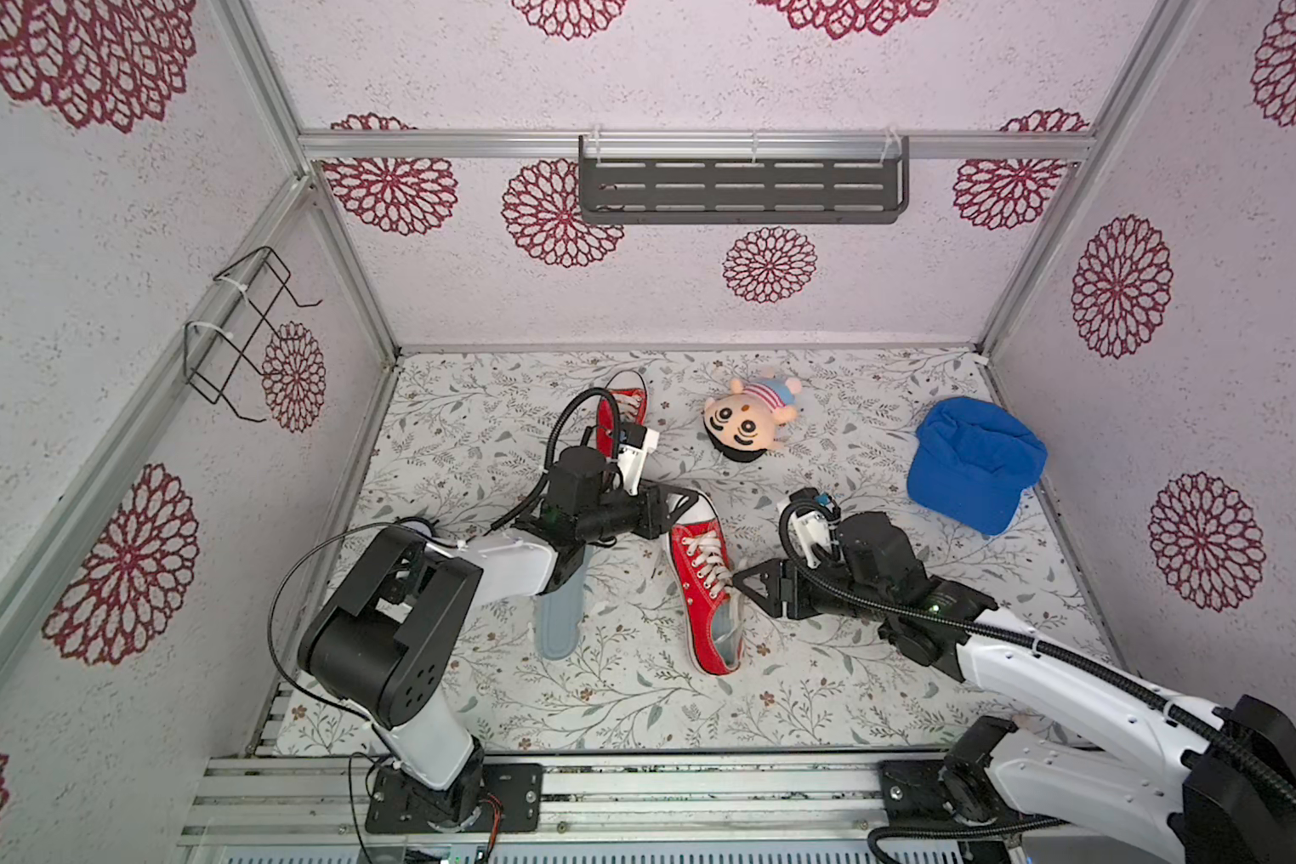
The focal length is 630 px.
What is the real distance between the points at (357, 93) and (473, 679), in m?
0.83
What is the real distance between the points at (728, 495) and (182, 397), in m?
0.74
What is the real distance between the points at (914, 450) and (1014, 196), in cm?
44.8
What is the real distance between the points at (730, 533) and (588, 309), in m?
0.51
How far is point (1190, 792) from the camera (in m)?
0.42
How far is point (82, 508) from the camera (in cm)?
58.6
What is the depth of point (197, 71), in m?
0.76
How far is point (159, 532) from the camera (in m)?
0.71
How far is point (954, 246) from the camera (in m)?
1.12
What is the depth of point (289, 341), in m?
0.97
